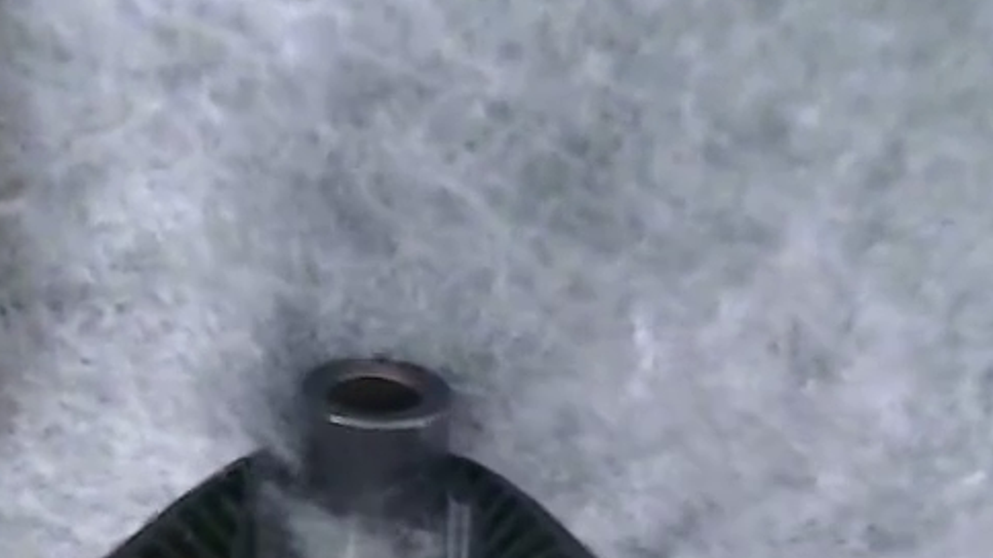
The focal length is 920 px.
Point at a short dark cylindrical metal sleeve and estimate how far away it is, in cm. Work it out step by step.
Location: (376, 413)
Edge pixels: (309, 508), (434, 516)
Size in pixels = sqrt((434 - 309)^2 + (516 - 508)^2) = 125 px
True size ≈ 1.5 cm
Distance from the camera = focal length * true size / size in pixels = 920 * 1.5 / 125 = 11.0 cm
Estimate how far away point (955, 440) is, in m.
0.11
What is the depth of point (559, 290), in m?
0.11
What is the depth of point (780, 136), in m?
0.10
